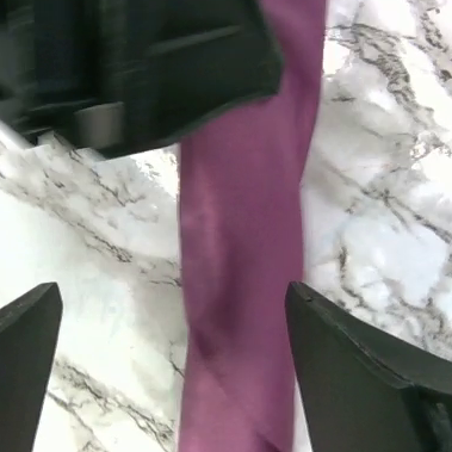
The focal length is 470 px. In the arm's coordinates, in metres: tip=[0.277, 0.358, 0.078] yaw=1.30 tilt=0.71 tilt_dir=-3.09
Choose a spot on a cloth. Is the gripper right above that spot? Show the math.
Cloth: at (241, 165)
Where the gripper would land: (197, 267)
Error right in the picture: about 0.016 m
Error up in the picture: about 0.039 m
Picture right, in the arm's axes = (cos(yaw), sin(yaw)) = (cos(1.30), sin(1.30)) = (0.267, 0.964)
Picture up, in the arm's axes = (-sin(yaw), cos(yaw)) = (-0.964, 0.267)
Move = error right * picture right + error up * picture up = 0.016 * (0.267, 0.964) + 0.039 * (-0.964, 0.267) = (-0.033, 0.026) m
Target = tip + move = (0.277, 0.358) + (-0.033, 0.026) = (0.244, 0.384) m
Distance to move = sqrt((-0.033)^2 + 0.026^2) = 0.042 m
Lined up (within 0.02 m)? 0.042 >= 0.02, so no
